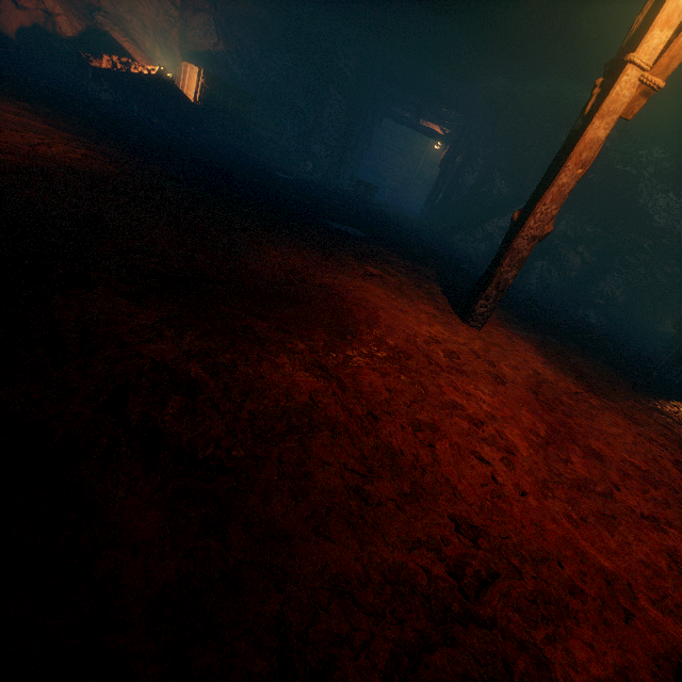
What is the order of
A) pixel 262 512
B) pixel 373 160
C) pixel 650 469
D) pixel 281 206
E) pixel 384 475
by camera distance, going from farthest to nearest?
pixel 373 160
pixel 281 206
pixel 650 469
pixel 384 475
pixel 262 512

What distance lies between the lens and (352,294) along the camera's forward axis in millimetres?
3240

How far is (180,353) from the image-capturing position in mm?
1701

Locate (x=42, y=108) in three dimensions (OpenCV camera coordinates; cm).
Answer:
(-492, -383, 561)

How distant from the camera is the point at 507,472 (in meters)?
1.97

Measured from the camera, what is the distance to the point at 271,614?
0.92m

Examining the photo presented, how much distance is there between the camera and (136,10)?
37.5 ft

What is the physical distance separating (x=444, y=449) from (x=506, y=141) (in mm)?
13726

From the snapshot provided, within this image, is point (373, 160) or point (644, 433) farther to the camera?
point (373, 160)

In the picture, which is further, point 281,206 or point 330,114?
point 330,114

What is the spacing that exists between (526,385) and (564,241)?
9.54m

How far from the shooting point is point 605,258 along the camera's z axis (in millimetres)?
10188

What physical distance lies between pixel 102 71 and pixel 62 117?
5.71 m

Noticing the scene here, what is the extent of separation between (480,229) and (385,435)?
467 inches

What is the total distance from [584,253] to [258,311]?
11709 millimetres

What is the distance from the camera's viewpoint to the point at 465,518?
1545 millimetres

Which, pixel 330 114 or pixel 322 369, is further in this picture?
pixel 330 114

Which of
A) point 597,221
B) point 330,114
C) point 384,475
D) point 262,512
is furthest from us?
point 330,114

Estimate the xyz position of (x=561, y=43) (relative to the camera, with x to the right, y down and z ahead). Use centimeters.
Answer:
(426, -576, 659)

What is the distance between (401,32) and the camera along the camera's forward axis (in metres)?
10.3

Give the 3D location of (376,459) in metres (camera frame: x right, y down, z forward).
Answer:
(0.17, 0.56, 1.61)

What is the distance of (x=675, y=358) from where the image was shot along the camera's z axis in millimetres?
7145

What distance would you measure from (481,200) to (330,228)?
9253mm
